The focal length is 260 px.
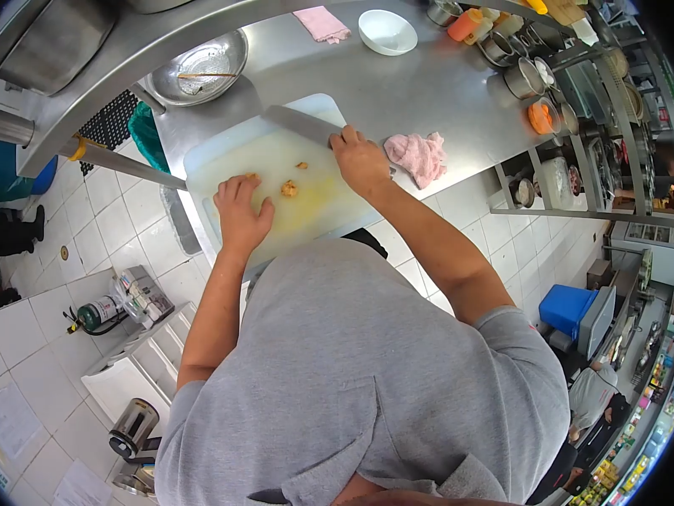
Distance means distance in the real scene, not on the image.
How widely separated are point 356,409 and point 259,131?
0.568 m

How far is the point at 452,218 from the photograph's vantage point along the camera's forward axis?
5.373 feet

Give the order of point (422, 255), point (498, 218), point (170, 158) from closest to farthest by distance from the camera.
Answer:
point (422, 255) → point (170, 158) → point (498, 218)

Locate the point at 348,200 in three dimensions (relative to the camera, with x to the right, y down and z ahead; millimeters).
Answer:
(28, -120, 587)

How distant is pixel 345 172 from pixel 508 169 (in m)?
1.463

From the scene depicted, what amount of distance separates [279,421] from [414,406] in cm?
11.4

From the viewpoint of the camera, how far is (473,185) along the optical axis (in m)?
1.574

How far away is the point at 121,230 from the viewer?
120.9 cm

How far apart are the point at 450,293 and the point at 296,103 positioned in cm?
51.7

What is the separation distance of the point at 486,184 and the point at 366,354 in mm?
1800

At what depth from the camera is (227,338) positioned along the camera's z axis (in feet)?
1.302

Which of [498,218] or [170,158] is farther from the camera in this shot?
[498,218]

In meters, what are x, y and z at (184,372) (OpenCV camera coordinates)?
(-0.250, 0.201, 0.342)

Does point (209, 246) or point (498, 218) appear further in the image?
point (498, 218)

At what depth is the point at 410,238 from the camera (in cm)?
44.2

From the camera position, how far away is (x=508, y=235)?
1762 millimetres

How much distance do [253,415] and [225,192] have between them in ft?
1.286

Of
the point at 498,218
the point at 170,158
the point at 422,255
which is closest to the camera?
the point at 422,255

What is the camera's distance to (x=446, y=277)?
1.281ft

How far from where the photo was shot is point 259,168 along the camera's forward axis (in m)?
0.532

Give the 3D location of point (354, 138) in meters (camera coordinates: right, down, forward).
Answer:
(0.037, -0.223, 0.470)

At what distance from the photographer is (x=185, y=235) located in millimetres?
921
